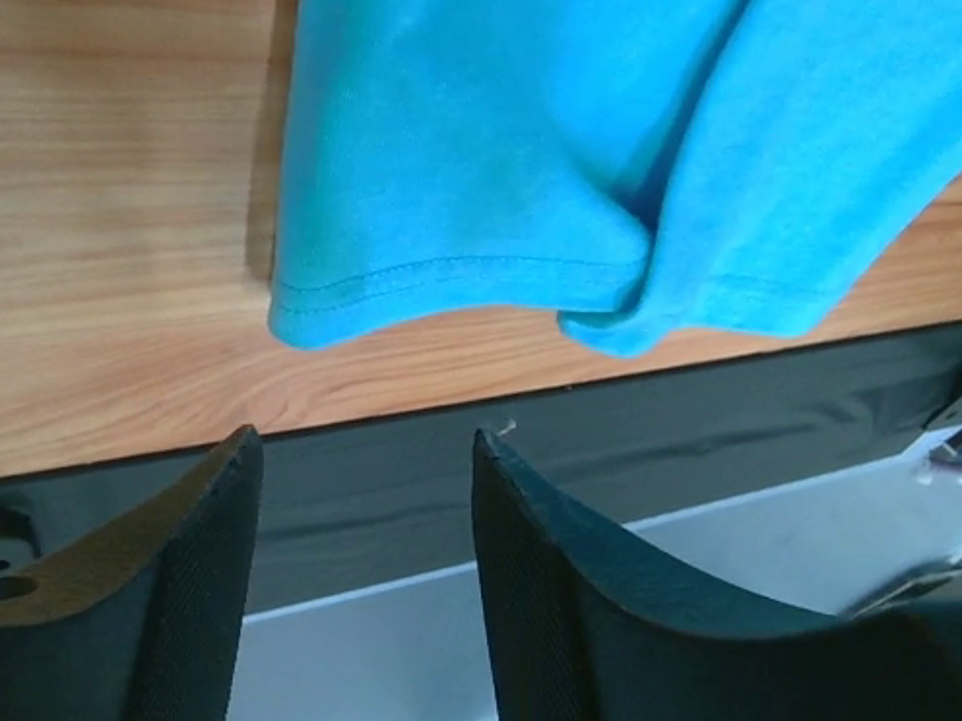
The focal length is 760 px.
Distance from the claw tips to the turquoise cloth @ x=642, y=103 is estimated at 3.7 in.
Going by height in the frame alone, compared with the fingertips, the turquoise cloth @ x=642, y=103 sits higher.
